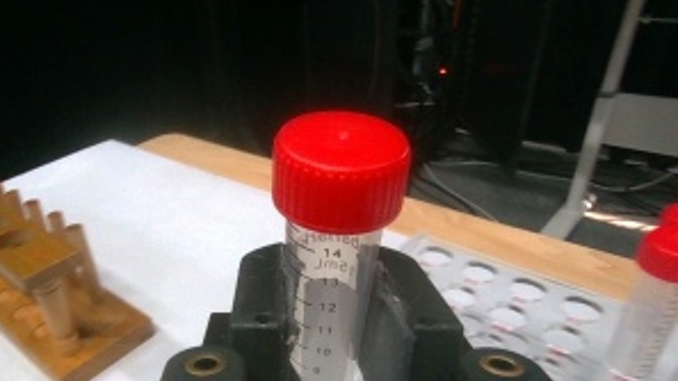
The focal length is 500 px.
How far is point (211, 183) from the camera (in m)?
0.522
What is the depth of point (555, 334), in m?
0.216
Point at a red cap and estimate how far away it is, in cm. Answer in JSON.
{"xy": [341, 151], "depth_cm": 5.9}
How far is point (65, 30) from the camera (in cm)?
113.9
